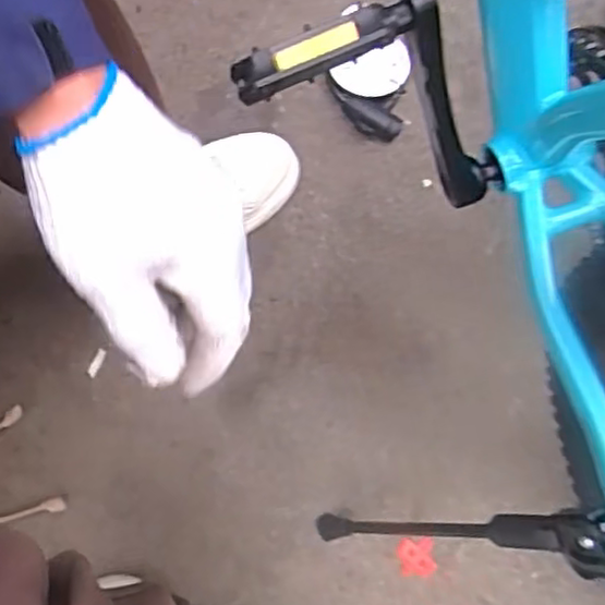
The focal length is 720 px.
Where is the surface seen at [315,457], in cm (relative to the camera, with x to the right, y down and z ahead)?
(1.1, 16.4, 79.7)

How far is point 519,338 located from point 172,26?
0.555m

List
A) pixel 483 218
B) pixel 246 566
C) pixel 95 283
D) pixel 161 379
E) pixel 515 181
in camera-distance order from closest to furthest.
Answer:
1. pixel 95 283
2. pixel 161 379
3. pixel 515 181
4. pixel 246 566
5. pixel 483 218

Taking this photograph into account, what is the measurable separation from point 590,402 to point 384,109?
1.486 ft

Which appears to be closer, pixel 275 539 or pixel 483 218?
pixel 275 539

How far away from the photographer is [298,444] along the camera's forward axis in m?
0.799

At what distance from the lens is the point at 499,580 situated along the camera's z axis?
0.793m

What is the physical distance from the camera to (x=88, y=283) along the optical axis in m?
0.310

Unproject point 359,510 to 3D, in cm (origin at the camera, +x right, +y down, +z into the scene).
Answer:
(5.6, 21.6, 78.5)

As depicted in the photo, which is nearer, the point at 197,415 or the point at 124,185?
the point at 124,185

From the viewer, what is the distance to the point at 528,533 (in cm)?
60.8

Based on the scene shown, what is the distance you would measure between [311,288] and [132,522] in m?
0.315

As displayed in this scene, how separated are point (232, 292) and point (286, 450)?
0.484 m

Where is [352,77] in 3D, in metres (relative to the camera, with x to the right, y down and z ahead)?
(0.057, -0.265, 0.842)

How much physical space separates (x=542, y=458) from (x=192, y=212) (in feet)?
1.964

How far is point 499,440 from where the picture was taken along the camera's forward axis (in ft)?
2.656

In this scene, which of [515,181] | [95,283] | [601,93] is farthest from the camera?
[515,181]

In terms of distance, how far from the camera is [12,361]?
0.788 metres

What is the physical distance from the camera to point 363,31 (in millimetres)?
374

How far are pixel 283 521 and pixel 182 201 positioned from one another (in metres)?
0.526

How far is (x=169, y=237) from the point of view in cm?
32.5

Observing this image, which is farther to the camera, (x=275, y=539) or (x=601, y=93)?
(x=275, y=539)

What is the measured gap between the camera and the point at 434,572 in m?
0.787
